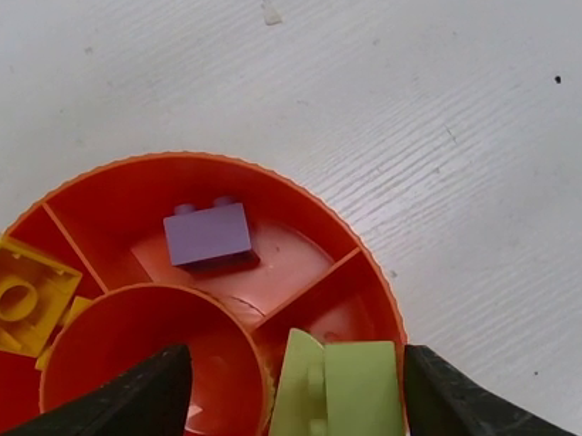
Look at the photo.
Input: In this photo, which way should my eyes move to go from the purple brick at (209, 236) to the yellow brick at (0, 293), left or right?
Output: Left.
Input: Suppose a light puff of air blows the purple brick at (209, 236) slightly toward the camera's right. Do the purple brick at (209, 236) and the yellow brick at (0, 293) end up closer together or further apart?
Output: Further apart.
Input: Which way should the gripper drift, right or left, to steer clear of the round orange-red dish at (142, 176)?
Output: Right.
